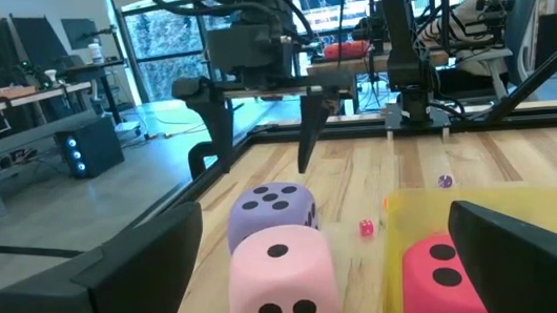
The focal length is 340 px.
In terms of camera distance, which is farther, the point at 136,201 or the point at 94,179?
the point at 94,179

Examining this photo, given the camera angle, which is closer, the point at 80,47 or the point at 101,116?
the point at 101,116

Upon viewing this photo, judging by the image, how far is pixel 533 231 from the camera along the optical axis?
7.7 cm

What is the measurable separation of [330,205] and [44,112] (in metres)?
3.802

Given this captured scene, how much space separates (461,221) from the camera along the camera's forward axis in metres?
0.098

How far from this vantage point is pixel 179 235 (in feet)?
0.299

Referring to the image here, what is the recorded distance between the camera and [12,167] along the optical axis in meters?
3.389

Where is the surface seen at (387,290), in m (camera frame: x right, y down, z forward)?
(0.091, 0.112, 0.277)

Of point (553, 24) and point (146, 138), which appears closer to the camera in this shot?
point (553, 24)

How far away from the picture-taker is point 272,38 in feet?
0.919

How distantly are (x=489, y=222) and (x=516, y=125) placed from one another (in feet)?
2.209

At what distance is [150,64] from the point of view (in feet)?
17.177

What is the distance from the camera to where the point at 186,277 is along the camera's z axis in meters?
0.097

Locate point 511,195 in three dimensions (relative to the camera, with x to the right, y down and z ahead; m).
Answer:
(0.223, 0.038, 0.310)

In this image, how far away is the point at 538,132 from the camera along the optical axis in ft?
1.932

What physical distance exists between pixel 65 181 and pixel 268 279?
387.9 centimetres

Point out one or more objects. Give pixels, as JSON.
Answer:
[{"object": "person", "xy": [471, 6]}]

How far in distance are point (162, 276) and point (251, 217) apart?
0.838 feet
